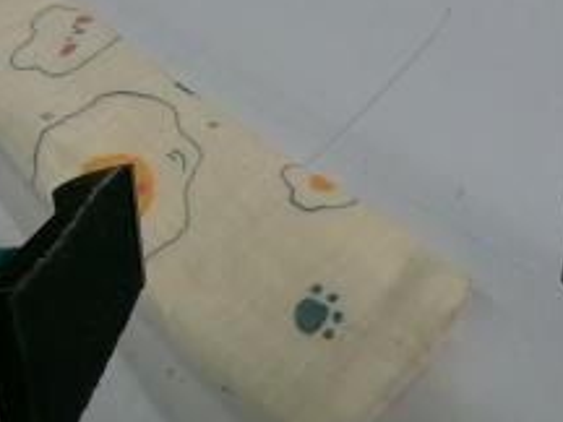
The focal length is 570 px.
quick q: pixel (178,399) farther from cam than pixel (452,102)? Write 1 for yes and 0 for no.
0
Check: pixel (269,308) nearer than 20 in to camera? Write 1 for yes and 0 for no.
1
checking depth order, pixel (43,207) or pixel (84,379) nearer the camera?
pixel (84,379)
